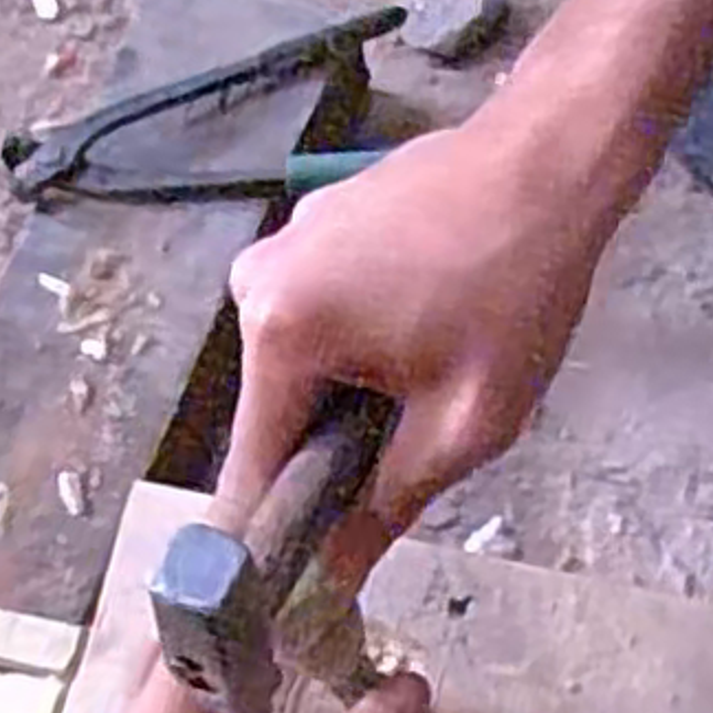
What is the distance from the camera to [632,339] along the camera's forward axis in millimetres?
722

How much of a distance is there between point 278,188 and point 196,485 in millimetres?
192

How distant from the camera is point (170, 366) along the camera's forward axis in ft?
2.207

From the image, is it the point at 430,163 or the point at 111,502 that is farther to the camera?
the point at 111,502

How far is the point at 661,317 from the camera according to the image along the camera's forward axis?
72.5cm

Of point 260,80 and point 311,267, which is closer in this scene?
point 311,267

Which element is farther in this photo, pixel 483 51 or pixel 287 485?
pixel 483 51

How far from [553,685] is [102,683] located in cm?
17.1

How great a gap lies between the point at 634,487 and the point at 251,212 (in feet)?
0.780

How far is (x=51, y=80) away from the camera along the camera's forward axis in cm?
82.5

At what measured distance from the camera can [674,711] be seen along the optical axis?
0.525 metres

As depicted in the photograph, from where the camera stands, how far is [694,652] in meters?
0.531

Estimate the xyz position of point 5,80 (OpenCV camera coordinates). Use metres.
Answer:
(-0.207, -0.164, 0.830)

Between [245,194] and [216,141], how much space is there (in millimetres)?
33

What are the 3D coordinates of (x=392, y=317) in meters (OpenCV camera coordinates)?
(0.009, -0.009, 0.333)

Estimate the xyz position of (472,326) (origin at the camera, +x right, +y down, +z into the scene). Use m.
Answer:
(0.028, -0.007, 0.335)

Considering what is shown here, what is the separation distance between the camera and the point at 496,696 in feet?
1.740

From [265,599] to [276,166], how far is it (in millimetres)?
393

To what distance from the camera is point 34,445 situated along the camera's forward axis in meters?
0.658

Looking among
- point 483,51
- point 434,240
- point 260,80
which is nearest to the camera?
point 434,240

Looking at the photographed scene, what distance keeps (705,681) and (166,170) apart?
1.184 feet

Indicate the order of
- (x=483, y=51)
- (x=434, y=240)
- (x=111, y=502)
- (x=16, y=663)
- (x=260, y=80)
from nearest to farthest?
(x=434, y=240), (x=16, y=663), (x=111, y=502), (x=260, y=80), (x=483, y=51)

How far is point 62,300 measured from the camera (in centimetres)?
68.1
